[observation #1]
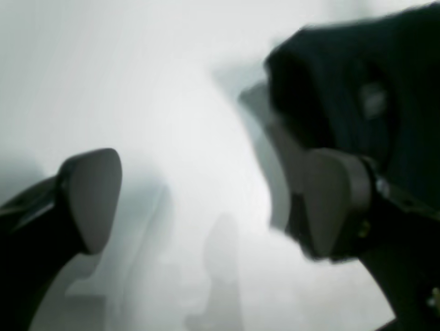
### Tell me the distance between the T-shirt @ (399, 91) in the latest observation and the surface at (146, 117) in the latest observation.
~7.1in

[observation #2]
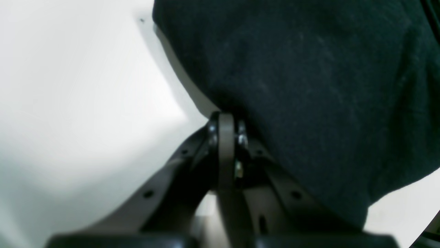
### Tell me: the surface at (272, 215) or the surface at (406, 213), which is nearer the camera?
The surface at (272, 215)

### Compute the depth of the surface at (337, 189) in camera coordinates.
~5.0in

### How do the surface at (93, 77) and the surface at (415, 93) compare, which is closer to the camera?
The surface at (93, 77)

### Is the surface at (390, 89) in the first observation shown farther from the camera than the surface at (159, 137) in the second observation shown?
Yes

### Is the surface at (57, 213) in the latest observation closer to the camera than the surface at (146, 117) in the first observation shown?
Yes

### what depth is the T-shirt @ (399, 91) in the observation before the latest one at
~7.0in

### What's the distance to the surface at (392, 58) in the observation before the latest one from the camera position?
~6.9in

